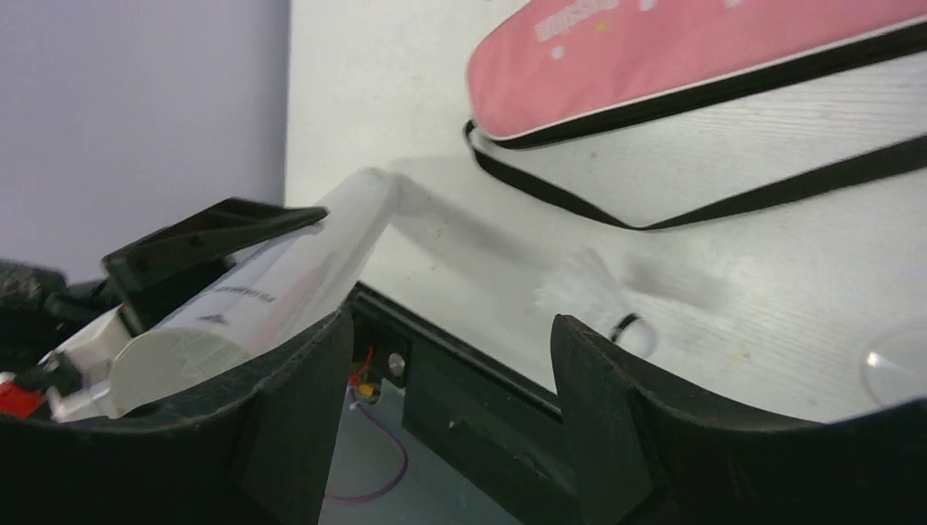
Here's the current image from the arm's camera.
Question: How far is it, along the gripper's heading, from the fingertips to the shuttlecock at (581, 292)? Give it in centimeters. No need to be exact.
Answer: 16

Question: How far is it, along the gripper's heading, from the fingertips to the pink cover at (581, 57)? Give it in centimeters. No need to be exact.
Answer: 28

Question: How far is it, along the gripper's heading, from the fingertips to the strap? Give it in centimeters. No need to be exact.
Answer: 13

